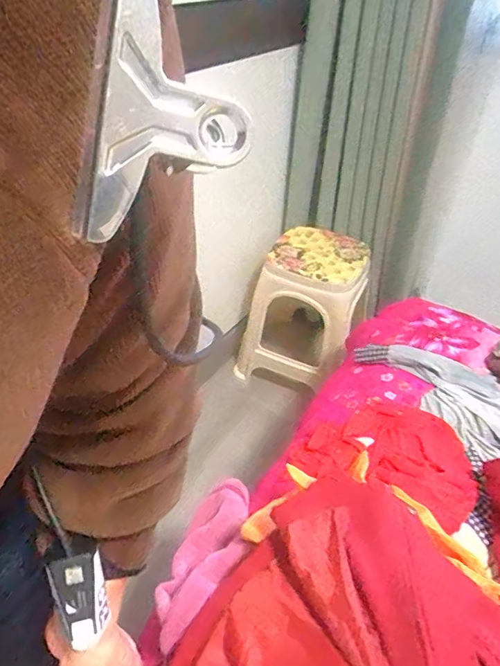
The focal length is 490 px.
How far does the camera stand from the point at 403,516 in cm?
51.2

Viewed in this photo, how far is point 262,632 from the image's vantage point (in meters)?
0.476

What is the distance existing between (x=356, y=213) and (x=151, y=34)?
5.209ft

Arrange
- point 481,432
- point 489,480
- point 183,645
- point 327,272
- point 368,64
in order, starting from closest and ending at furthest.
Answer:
point 183,645, point 489,480, point 481,432, point 368,64, point 327,272

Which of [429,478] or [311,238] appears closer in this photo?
[429,478]

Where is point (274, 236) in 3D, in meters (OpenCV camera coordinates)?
(0.075, -0.295, 1.491)

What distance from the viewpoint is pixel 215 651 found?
487 mm

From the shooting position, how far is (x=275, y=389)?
5.372 feet

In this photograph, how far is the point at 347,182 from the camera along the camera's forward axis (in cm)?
153.4

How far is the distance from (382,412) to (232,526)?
324mm

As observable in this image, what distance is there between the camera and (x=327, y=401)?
2.997ft

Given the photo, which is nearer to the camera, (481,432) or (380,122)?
(481,432)

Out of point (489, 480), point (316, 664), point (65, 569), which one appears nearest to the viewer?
point (65, 569)

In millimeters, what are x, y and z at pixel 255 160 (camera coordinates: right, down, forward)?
(15, -496, 1401)

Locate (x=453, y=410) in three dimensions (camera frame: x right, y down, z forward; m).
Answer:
(0.347, 0.133, 0.834)

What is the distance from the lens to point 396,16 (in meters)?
1.027

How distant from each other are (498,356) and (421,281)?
815 mm

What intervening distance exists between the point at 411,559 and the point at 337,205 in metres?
1.346

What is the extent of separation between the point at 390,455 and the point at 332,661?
0.357 m

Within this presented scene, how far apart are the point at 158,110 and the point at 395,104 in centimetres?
120.1

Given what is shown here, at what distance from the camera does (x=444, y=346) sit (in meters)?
0.960

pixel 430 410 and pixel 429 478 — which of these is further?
pixel 430 410

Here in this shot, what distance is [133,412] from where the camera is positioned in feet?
1.017
